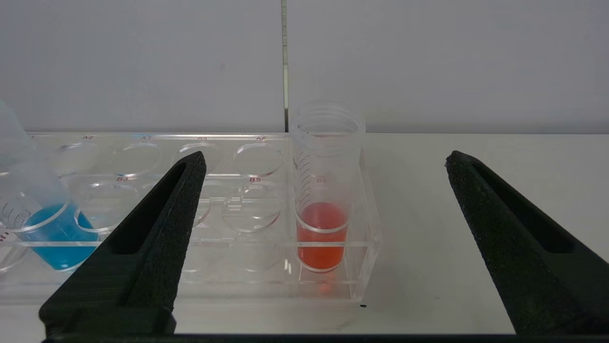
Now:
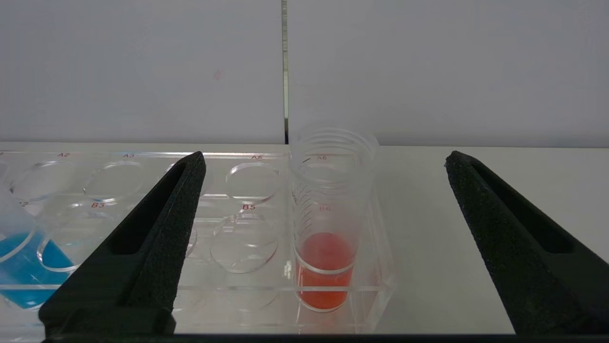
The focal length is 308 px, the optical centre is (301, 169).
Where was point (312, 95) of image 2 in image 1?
[312, 80]
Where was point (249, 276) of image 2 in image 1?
[256, 239]
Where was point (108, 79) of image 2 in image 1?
[127, 67]
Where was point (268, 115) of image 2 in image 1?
[272, 100]
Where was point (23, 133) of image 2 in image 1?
[50, 118]
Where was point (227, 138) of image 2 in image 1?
[234, 122]
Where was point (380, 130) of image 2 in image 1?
[376, 113]
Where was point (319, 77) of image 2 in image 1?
[318, 64]
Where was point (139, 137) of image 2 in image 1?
[154, 121]
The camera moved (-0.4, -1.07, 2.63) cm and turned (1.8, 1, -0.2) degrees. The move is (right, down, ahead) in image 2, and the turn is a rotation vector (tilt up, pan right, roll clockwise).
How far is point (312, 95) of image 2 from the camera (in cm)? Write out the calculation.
Same point in image 1: (312, 80)
Lens distortion: small
With the camera's turn undone = (312, 80) rotated by (-1.8, -1, 0.2) degrees = (307, 90)
Parallax in x = 307 - 312 = -5 px, too small to triangulate
Estimated depth ~ 27.7 cm
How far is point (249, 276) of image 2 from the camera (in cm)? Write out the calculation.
Same point in image 1: (256, 239)
Lens distortion: small
With the camera's turn undone = (256, 239) rotated by (-1.8, -1, 0.2) degrees = (250, 249)
Parallax in y = 249 - 276 = -27 px
Pixels from centre = 249 - 169 = 80 px
Depth = (focal length * move down - pixels from centre * move ahead) / parallax = (308 * (-1.07) - 80 * 2.63) / (-27) = (-329.56 - 210.4) / (-27) = -539.96 / (-27) = 20.0 cm
